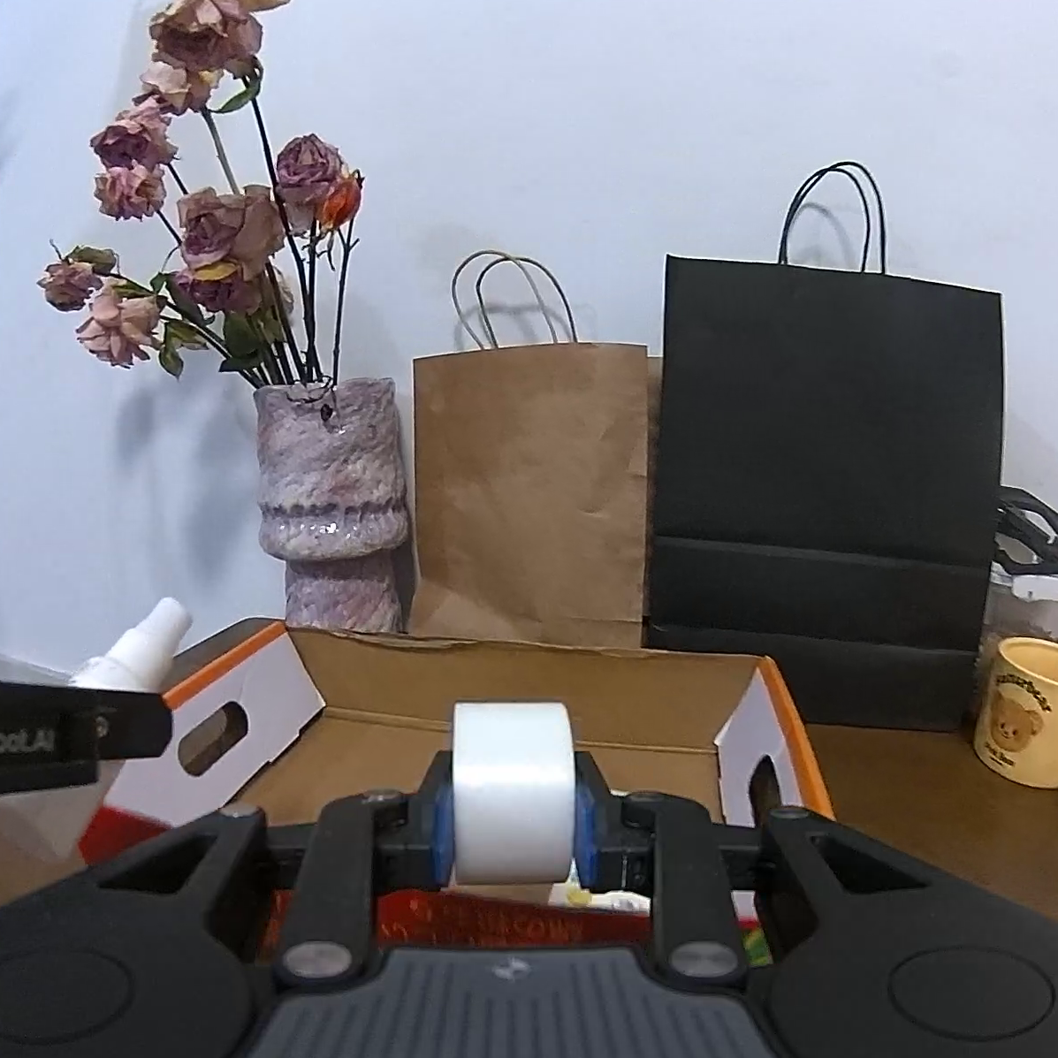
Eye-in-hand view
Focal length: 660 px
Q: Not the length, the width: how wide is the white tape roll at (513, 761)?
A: 2.3 cm.
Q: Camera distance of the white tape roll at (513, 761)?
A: 12.3 cm.
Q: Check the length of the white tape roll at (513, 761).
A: 3.7 cm.
